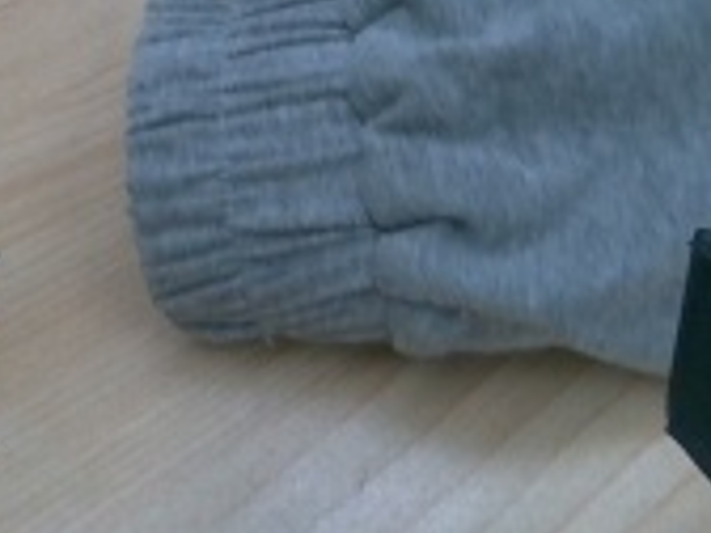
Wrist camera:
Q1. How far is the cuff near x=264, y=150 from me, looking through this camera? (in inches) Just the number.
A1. 6.1

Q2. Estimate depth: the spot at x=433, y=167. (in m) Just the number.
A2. 0.153

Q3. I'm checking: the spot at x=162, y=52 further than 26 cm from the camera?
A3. no

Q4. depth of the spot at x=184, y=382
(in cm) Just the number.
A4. 17.4

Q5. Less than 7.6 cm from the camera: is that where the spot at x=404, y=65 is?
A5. no

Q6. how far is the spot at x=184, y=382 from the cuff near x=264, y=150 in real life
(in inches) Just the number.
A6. 1.9

